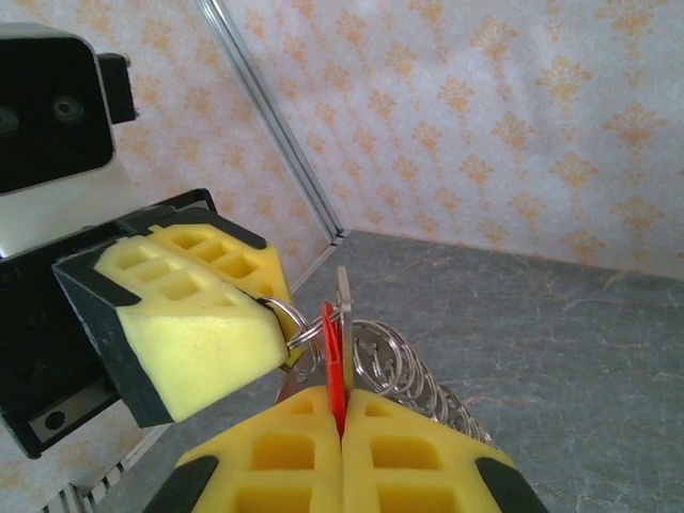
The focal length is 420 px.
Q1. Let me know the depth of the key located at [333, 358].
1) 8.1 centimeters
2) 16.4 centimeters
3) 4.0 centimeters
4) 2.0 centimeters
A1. 1)

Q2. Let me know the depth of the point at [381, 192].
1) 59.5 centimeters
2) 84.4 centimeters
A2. 2)

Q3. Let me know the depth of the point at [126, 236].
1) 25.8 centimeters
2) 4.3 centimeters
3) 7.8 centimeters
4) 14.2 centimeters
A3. 4)

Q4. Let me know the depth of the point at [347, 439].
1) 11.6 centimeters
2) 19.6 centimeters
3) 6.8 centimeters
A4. 3)

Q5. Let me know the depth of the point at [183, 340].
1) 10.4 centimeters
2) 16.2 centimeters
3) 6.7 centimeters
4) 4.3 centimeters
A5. 1)

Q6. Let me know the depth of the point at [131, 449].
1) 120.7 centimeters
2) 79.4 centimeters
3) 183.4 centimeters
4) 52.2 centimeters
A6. 2)

